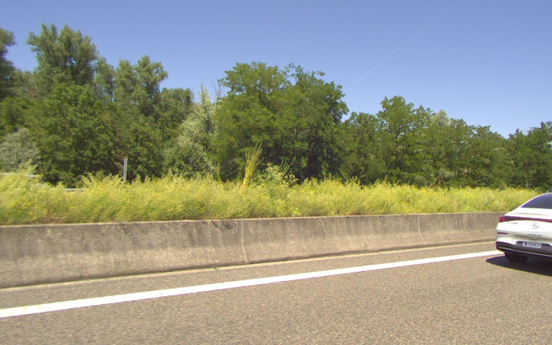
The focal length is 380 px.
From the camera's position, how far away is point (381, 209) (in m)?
9.43

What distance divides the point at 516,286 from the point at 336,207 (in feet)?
12.8

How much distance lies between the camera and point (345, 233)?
8.59 metres

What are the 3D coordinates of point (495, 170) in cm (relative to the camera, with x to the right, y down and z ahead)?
(3198, -33, 5481)

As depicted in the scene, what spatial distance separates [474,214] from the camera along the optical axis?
5513 millimetres

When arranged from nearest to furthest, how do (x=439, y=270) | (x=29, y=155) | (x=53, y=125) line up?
(x=439, y=270)
(x=53, y=125)
(x=29, y=155)

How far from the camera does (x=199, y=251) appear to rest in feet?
22.0

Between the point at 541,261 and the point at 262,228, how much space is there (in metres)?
4.58

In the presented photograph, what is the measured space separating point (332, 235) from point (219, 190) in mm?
2730

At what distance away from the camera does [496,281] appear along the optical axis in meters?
5.86

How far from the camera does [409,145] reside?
144 ft

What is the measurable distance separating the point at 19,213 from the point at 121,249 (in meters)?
1.56

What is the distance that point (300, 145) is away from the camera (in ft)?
116

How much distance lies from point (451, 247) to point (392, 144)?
3796cm

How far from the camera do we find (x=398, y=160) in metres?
45.5

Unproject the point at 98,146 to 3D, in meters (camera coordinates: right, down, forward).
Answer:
(-21.31, -2.98, 45.11)

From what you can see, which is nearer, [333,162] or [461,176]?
[333,162]

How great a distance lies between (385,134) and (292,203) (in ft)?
120

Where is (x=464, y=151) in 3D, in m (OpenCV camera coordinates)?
(26.47, -2.78, 52.82)

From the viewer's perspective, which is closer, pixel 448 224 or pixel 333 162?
pixel 448 224

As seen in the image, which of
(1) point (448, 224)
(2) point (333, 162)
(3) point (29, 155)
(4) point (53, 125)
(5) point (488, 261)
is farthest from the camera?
(3) point (29, 155)

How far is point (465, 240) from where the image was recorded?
551cm

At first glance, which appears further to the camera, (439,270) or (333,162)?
(333,162)
